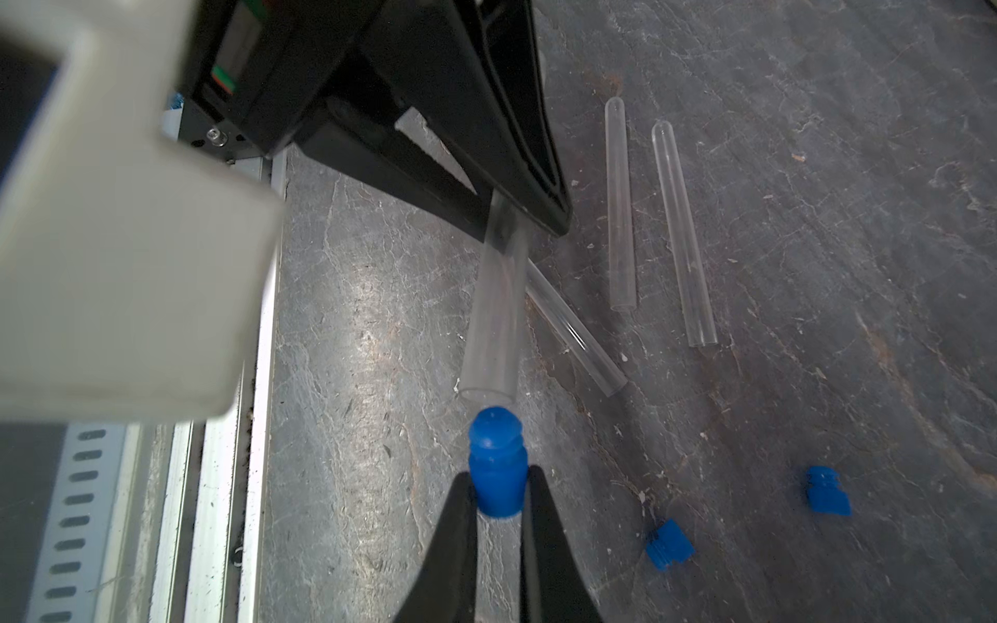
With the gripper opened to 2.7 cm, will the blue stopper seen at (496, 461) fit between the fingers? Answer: yep
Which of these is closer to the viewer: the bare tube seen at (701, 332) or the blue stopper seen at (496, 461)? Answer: the blue stopper
